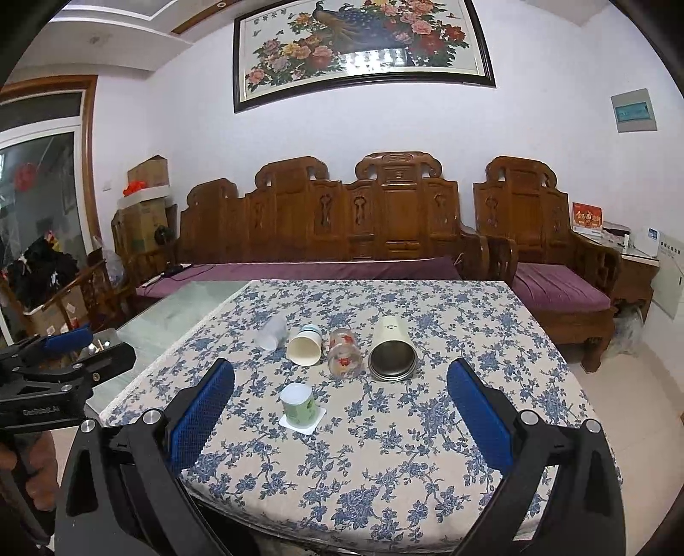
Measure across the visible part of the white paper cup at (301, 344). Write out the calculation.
True span ≈ 6.8 cm
Edges: (288, 344), (321, 345)
Span in the image = √((321 - 288)² + (345 - 344)²) = 33 px
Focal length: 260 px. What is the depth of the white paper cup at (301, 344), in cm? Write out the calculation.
Distance = focal length × true span / span in the image = 260 × 6.8 / 33 = 53.6 cm
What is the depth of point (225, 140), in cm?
164.5
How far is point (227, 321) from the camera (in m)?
0.735
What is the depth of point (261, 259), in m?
1.767
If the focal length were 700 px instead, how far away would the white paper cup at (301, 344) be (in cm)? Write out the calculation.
Distance = focal length × true span / span in the image = 700 × 6.8 / 33 = 144.2 cm
